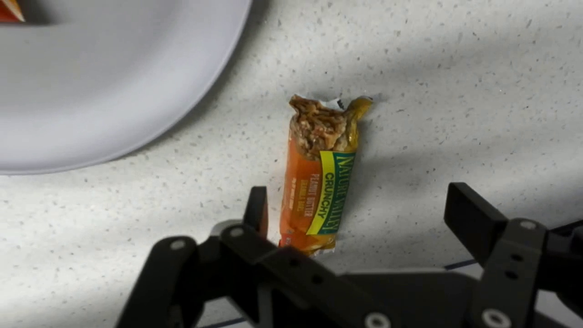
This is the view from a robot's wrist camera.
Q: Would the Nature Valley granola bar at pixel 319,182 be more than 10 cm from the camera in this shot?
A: Yes
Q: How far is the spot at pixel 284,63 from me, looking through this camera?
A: Roughly 19.1 cm
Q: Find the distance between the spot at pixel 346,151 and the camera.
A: Roughly 20.0 cm
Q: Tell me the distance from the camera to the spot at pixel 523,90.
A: Roughly 22.1 cm
